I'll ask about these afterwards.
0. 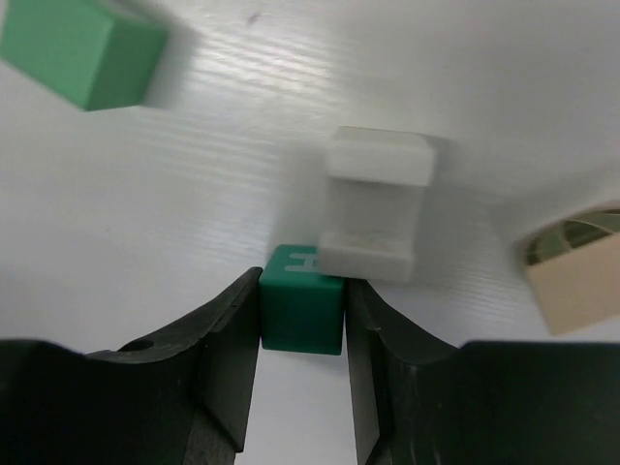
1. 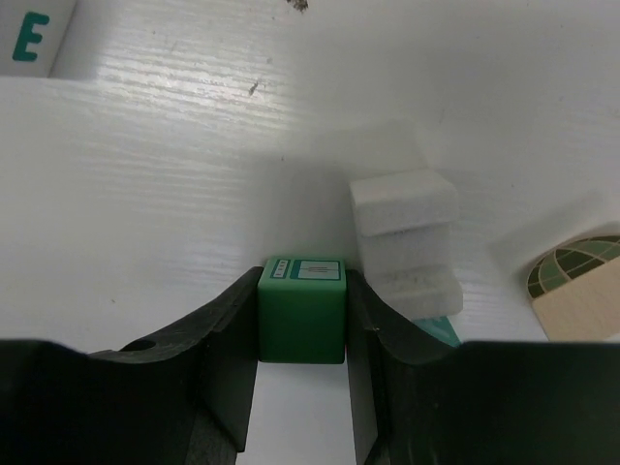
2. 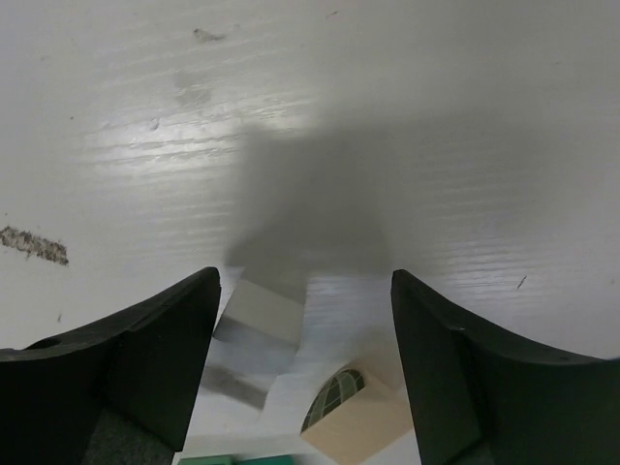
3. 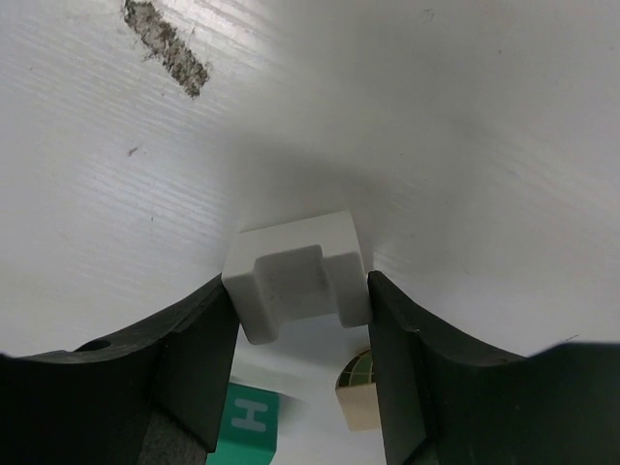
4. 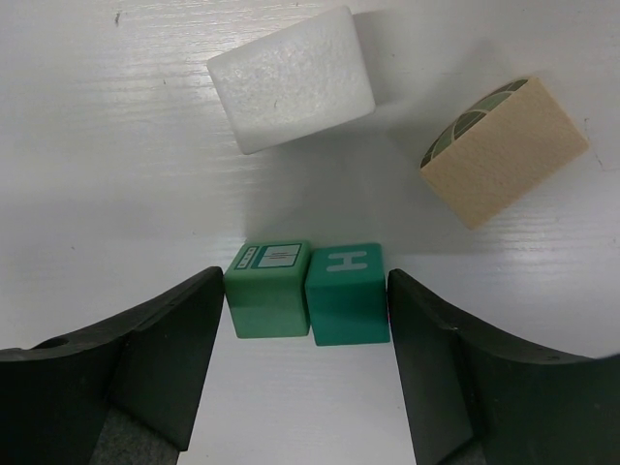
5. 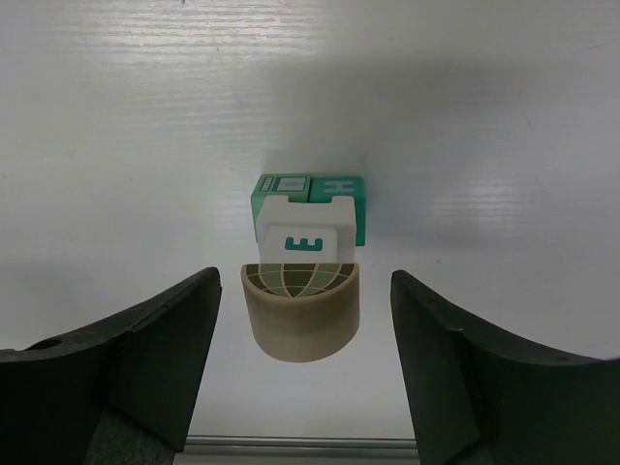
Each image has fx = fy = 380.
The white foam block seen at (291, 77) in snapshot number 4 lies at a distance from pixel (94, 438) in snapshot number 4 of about 0.10 m.
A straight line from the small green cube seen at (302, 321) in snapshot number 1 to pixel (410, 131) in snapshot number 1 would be 0.08 m long.
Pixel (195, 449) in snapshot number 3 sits 0.09 m from the camera.
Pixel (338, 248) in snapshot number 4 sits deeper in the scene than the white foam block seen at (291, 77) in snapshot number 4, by 0.05 m.
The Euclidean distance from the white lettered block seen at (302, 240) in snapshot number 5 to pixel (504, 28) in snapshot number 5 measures 0.14 m.
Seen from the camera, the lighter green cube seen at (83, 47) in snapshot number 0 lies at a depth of 0.10 m.
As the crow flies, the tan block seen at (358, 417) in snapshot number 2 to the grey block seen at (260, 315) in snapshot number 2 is 0.06 m.
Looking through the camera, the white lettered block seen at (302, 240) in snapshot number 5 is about 0.16 m away.
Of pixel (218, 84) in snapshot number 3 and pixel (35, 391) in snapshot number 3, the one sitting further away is pixel (218, 84) in snapshot number 3.
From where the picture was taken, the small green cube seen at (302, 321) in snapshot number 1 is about 0.13 m away.
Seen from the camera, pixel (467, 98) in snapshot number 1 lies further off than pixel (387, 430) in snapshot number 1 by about 0.06 m.
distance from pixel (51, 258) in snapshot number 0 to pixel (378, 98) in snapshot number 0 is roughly 0.16 m
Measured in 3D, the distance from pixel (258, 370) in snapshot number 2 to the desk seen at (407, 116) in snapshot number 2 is 0.13 m.
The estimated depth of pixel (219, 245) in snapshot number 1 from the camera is 0.15 m.
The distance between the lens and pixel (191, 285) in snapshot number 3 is 0.15 m.
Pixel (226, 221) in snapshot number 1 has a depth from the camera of 0.14 m.
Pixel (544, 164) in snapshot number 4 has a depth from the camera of 0.12 m.
